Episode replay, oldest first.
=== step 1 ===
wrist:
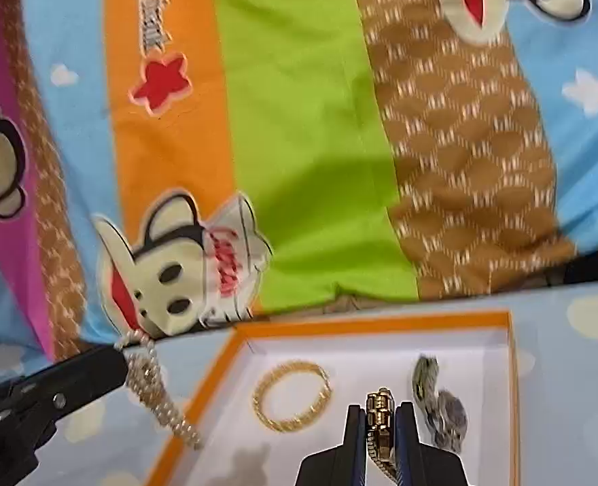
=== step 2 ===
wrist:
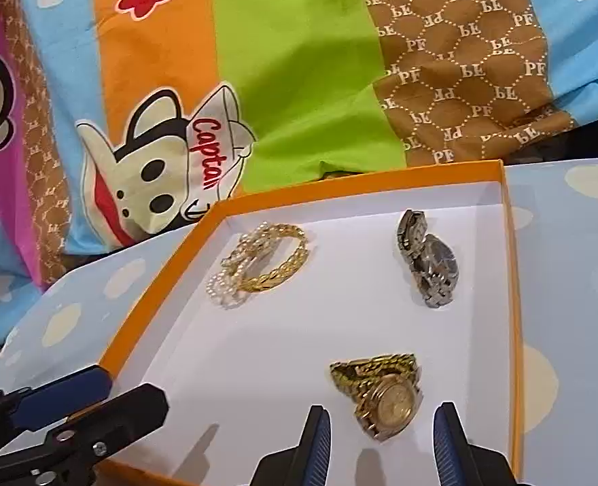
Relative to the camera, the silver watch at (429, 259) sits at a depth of 0.20 meters.
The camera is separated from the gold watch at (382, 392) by 0.15 meters.
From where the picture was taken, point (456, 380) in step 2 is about 0.15 meters away.
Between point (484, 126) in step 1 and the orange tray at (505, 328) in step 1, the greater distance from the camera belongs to point (484, 126) in step 1.
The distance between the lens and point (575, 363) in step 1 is 0.21 meters.
